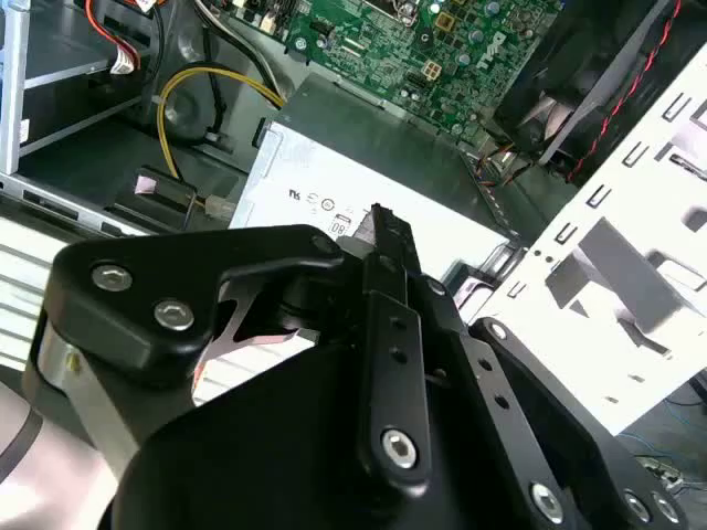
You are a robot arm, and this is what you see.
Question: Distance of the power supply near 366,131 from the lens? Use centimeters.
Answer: Approx. 26.3cm

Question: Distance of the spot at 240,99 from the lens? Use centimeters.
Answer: Approx. 34.1cm

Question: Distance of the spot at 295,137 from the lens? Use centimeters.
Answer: Approx. 20.3cm

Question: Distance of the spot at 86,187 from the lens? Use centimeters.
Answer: Approx. 25.4cm

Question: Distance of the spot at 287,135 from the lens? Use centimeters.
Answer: Approx. 20.2cm

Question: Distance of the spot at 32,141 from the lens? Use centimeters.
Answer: Approx. 22.6cm

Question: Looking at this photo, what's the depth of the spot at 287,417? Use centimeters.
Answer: Approx. 7.1cm

